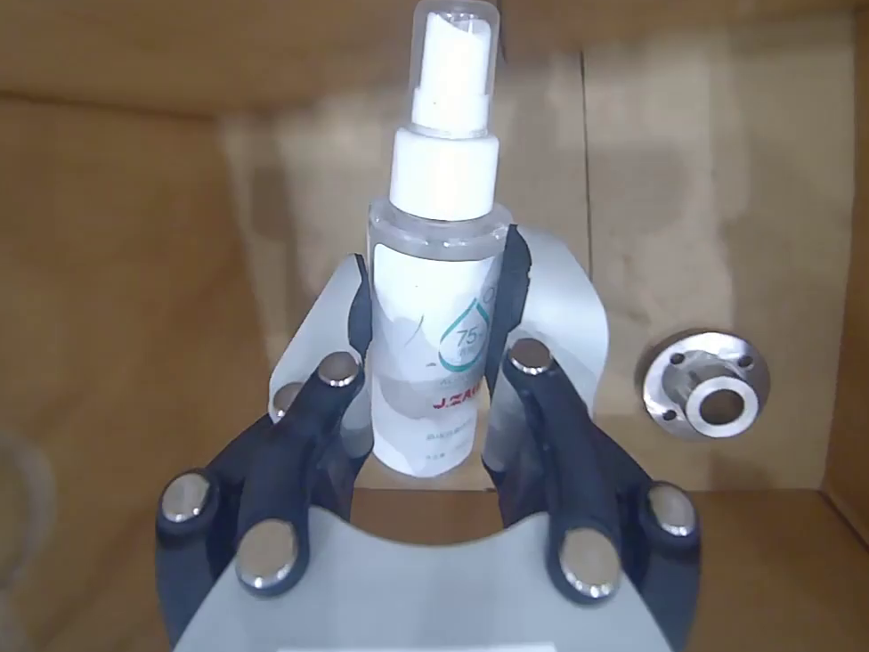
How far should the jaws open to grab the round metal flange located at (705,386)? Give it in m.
0.058 m.
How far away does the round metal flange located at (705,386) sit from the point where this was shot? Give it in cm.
17.9 cm.
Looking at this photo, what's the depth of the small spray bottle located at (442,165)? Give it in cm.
10.2 cm.
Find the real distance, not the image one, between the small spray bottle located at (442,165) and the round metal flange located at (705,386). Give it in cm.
15.8 cm.
